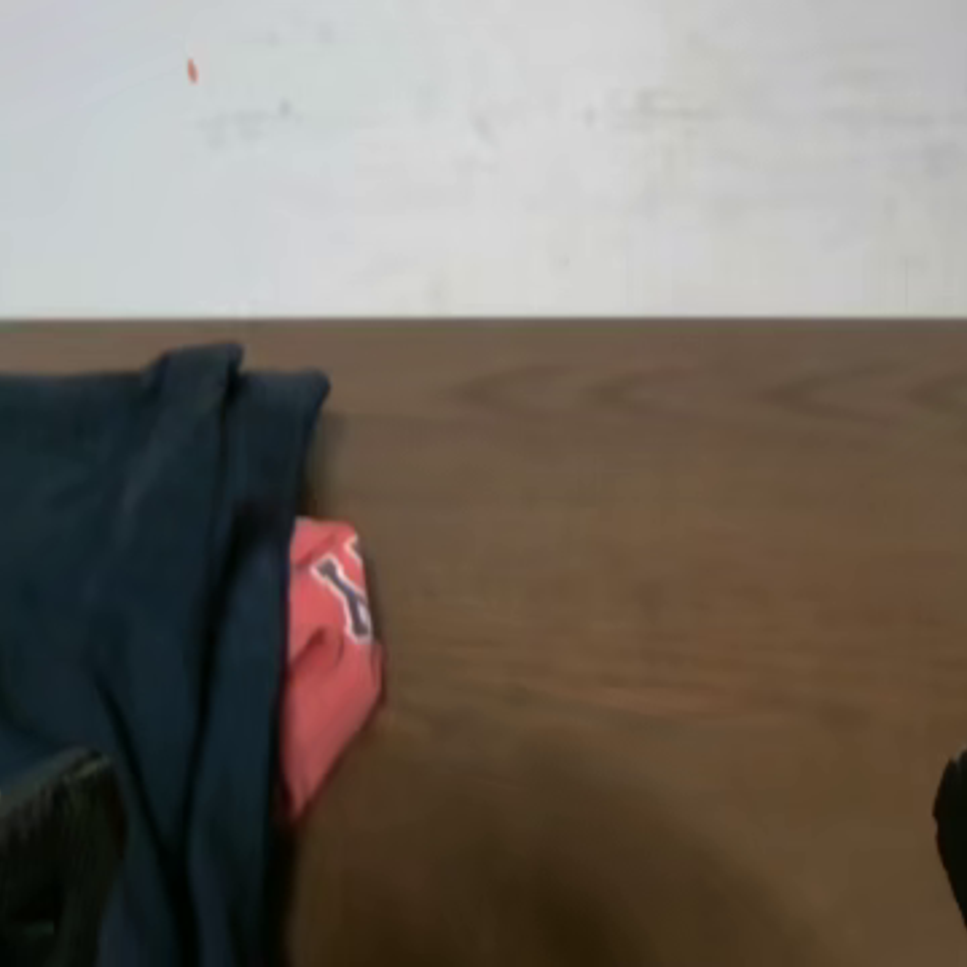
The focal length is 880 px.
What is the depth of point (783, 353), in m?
0.592
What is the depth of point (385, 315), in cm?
62.3
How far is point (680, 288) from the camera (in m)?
0.615
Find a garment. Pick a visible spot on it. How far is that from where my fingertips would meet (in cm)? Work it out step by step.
Where the fingertips would meet: pixel (525, 793), depth ≈ 9.5 cm
Garment: pixel (331, 627), depth ≈ 35.0 cm
Ahead = object depth - fingertip depth = 35.0 - 9.5 = 25.5 cm
Right of the fingertips ≈ -8.0 cm
Down from the fingertips ≈ 2.3 cm
Straight-line distance = sqrt(ahead^2 + right^2 + down^2) = sqrt(25.5^2 + (-8.0)^2 + 2.3^2) = 26.8 cm
